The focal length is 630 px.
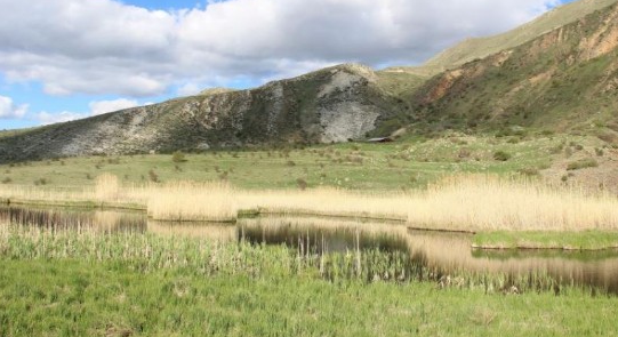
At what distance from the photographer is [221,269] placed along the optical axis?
16.4 meters

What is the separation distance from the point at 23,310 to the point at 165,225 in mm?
21067

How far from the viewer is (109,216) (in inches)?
1401

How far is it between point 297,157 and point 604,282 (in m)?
47.4

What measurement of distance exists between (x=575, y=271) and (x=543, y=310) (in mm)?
8054

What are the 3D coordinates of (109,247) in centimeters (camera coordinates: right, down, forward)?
(-592, 233, 1903)

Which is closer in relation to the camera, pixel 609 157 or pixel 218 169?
pixel 609 157

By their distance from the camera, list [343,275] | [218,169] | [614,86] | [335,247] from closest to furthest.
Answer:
1. [343,275]
2. [335,247]
3. [218,169]
4. [614,86]

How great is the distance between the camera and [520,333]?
10704mm

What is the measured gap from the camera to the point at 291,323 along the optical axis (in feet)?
35.4

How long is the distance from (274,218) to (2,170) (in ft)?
122

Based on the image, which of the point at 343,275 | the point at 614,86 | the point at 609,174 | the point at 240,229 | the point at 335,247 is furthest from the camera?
the point at 614,86

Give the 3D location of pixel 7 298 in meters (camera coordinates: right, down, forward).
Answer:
(-5.29, 2.29, 11.37)

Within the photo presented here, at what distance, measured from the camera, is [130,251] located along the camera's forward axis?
59.5 feet

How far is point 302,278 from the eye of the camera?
53.5 ft

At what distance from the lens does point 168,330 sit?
33.0 ft

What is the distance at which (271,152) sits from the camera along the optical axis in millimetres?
70729

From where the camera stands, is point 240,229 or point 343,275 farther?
point 240,229

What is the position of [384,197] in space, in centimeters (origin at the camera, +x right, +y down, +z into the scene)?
(493, 187, 4116)

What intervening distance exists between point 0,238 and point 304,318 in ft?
38.1

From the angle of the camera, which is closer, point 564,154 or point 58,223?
point 58,223

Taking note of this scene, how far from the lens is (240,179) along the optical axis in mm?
52362

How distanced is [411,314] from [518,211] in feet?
56.4
